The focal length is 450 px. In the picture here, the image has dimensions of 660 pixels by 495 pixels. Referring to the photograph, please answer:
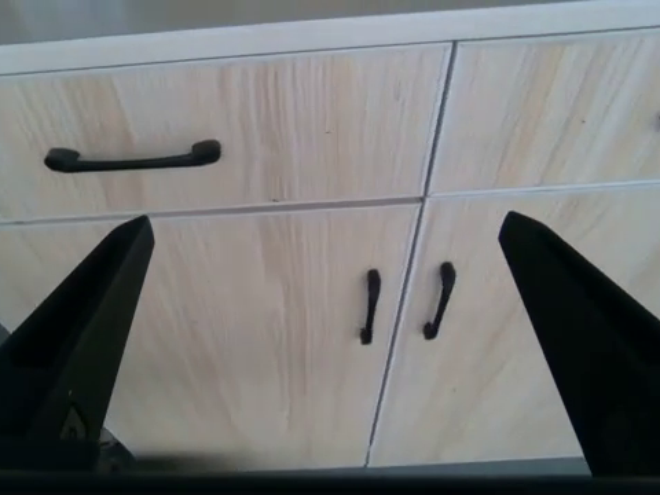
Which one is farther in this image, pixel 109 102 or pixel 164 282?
pixel 164 282

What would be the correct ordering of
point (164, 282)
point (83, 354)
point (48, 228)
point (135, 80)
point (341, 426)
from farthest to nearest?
point (341, 426)
point (164, 282)
point (48, 228)
point (135, 80)
point (83, 354)

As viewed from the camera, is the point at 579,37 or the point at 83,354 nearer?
the point at 83,354

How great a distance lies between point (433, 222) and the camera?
0.45m

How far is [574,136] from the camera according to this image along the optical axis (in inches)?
15.61

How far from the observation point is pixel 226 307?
51.3 centimetres

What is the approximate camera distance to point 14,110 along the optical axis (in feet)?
0.97

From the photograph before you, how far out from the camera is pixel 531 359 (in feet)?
2.40

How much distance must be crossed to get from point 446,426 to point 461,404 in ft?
0.38

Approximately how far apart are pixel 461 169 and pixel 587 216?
180mm

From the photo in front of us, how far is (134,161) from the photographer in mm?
328

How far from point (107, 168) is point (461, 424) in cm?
85.1

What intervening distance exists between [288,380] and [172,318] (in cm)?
23.6

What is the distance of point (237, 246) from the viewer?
0.43 metres

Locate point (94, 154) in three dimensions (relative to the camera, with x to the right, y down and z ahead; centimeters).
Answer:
(-18.2, -7.2, 33.2)

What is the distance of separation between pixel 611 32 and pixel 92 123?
37.4 cm

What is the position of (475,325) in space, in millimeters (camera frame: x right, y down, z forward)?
(196, 106, 621)

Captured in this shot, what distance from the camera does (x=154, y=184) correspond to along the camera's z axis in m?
0.36

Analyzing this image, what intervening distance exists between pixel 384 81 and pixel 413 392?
0.59 meters

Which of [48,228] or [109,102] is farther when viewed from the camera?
[48,228]

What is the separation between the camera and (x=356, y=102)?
1.091ft

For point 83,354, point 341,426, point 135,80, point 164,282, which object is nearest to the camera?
point 83,354

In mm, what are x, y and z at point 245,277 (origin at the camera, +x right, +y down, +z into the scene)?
(-90, 32, 472)
